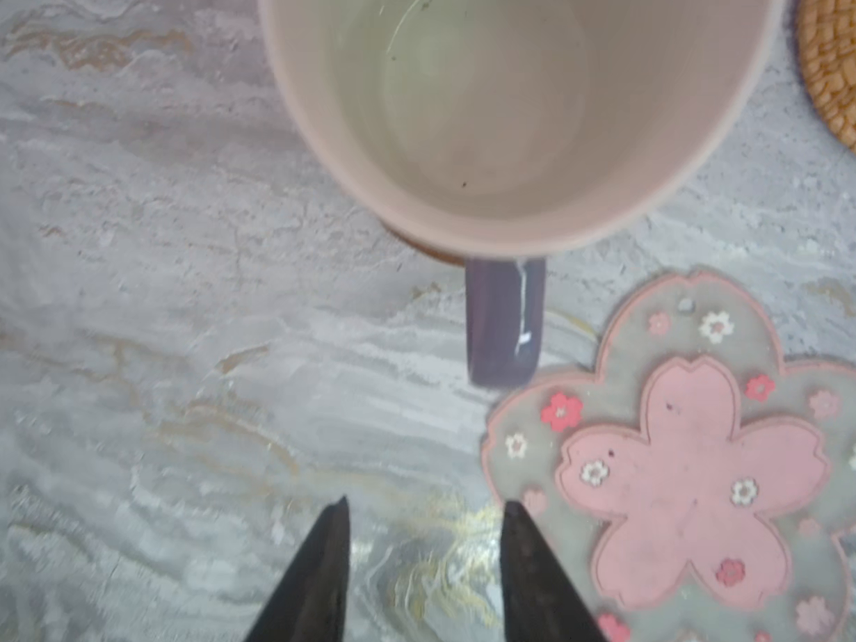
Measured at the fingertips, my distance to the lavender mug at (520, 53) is 13.7 cm.
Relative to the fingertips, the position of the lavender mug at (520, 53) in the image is higher.
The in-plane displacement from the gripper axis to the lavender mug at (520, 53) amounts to 3.5 cm to the right and 7.4 cm up.
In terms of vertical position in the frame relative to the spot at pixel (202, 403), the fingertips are further down.
